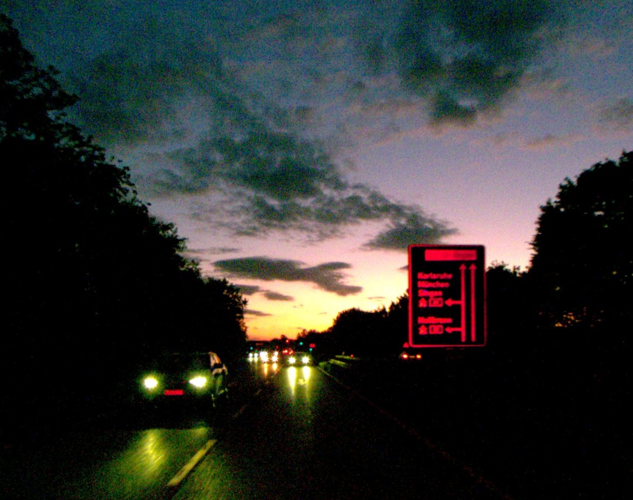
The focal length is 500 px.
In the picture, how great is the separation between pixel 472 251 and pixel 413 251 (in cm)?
188

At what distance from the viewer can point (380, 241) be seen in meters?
16.3

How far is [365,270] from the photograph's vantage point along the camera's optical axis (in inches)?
645

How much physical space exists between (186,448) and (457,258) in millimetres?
11098

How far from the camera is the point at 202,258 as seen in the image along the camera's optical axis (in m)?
52.2

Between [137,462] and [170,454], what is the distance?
2.16 ft

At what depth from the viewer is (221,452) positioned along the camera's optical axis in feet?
25.4

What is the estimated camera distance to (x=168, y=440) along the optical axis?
8952 mm

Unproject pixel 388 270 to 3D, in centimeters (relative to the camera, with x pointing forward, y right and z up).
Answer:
(1628, 229, -72)

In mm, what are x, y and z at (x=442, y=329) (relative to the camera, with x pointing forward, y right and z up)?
(15868, 3983, -2540)

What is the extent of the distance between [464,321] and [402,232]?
3.47 meters

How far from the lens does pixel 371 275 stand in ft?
53.8

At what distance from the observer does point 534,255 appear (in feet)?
118

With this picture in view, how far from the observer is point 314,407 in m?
13.5

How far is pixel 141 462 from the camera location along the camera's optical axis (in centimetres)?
717

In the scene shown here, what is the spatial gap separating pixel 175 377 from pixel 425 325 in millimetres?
7944

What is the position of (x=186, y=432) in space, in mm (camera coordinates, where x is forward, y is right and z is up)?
(9733, -2739, -3770)
